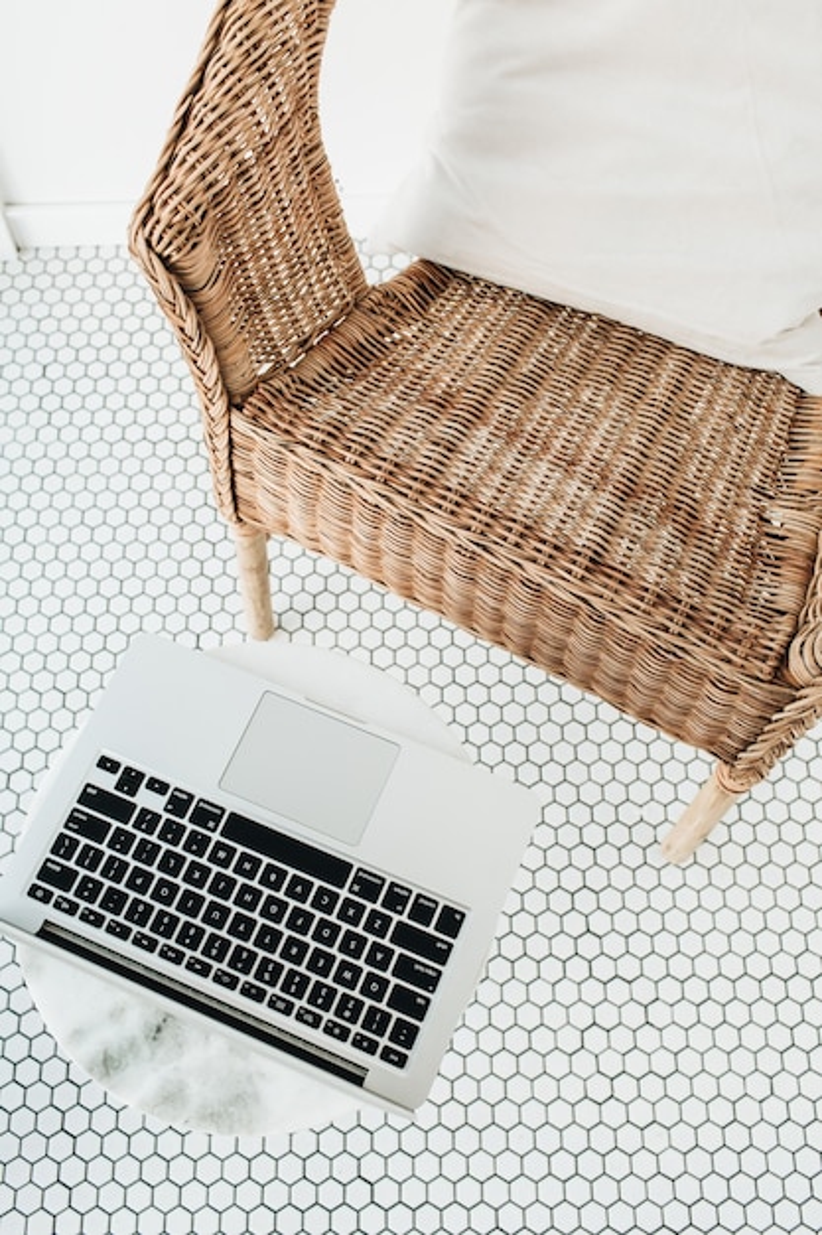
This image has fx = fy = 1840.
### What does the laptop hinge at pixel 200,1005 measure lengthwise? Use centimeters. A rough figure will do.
24 cm

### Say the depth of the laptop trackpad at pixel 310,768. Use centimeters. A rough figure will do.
129 cm

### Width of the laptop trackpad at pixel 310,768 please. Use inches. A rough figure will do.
4 in

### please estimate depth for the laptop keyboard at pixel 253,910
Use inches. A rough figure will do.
49 in

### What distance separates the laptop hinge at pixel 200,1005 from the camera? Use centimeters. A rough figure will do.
124 cm

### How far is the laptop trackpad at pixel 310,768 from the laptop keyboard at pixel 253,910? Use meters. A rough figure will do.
0.11 m

